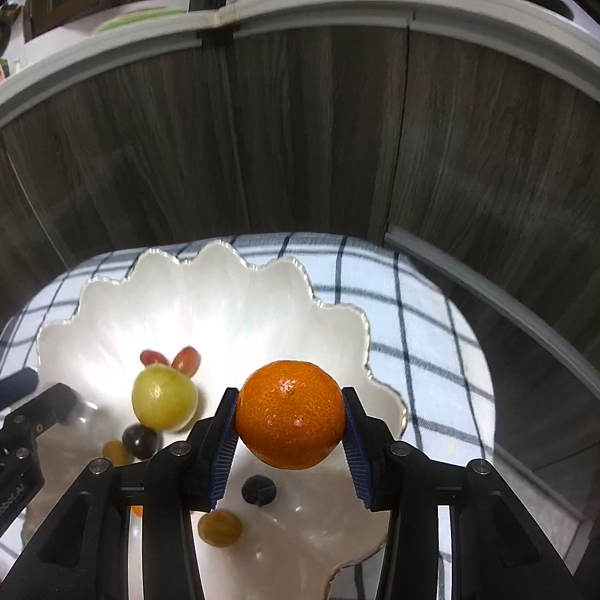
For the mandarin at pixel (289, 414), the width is 4.0 cm.
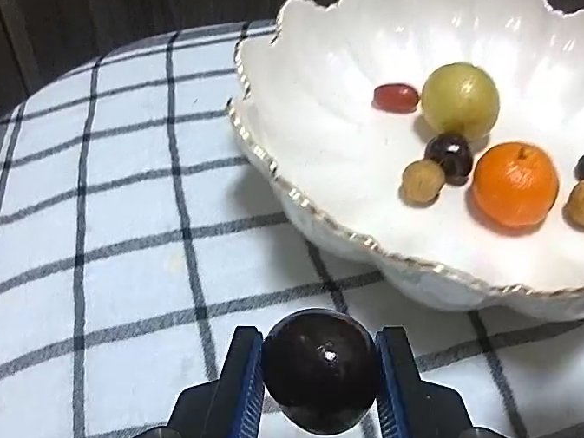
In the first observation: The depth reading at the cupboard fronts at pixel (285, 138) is 44.1 cm.
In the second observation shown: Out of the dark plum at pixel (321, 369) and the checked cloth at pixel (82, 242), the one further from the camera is the checked cloth.
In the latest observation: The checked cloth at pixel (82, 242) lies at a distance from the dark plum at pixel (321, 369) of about 21.0 cm.
